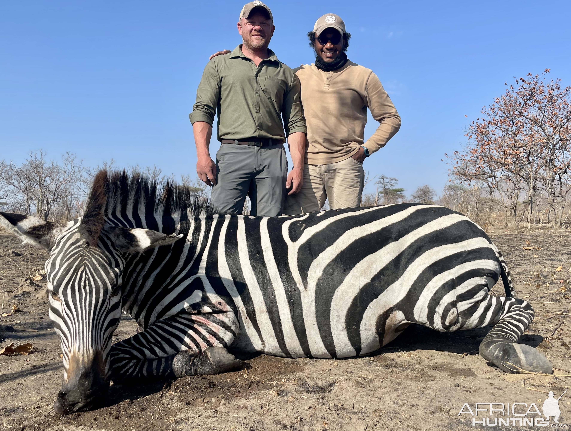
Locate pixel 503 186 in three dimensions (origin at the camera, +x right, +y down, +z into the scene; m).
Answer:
(10.45, -1.40, 18.30)

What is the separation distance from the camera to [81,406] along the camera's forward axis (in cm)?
209

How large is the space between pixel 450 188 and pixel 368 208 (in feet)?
84.4

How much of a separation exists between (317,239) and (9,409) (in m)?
2.25

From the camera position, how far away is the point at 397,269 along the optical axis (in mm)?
2861

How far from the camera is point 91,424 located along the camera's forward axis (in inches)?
82.2

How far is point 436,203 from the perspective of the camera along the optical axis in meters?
26.6

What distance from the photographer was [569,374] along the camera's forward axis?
2506mm

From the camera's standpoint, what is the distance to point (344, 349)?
2.89 metres

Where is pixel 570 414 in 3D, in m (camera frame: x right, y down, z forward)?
(1.54, 1.07, 2.06)

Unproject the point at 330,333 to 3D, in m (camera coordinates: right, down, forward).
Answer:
(0.33, 0.88, 2.83)

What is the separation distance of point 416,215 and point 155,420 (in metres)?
2.28

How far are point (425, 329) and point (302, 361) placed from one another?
138cm

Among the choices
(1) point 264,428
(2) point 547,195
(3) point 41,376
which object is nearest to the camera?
(1) point 264,428

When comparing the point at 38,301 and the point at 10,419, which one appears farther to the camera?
the point at 38,301

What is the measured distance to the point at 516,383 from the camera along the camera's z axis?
2439mm

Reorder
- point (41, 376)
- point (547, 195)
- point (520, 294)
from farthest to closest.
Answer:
1. point (547, 195)
2. point (520, 294)
3. point (41, 376)

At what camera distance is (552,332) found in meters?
3.31

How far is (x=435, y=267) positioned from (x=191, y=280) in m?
1.82

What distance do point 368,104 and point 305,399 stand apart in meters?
3.64

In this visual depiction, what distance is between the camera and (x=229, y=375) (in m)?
2.68

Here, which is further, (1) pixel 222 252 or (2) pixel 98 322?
(1) pixel 222 252
